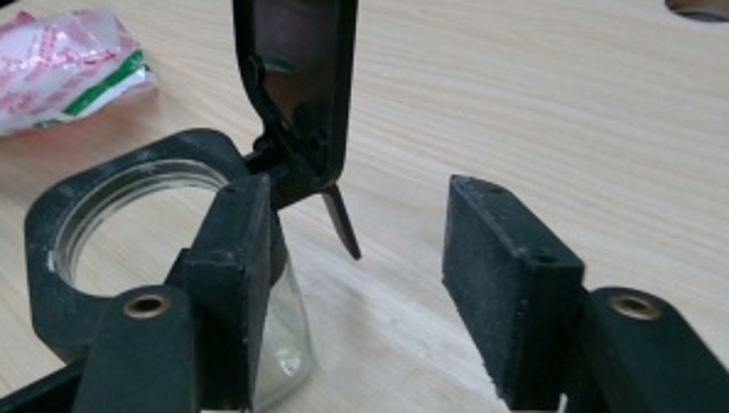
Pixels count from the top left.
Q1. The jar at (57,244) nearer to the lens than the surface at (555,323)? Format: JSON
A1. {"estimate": false}

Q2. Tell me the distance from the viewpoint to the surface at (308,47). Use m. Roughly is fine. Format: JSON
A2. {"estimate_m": 0.13}

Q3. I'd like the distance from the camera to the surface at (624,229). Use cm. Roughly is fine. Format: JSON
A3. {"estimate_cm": 25}

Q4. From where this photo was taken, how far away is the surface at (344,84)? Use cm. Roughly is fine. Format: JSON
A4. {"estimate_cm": 12}

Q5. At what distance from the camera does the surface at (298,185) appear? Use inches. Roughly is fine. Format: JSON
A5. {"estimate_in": 7}

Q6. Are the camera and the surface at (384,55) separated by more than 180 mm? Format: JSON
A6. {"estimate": true}

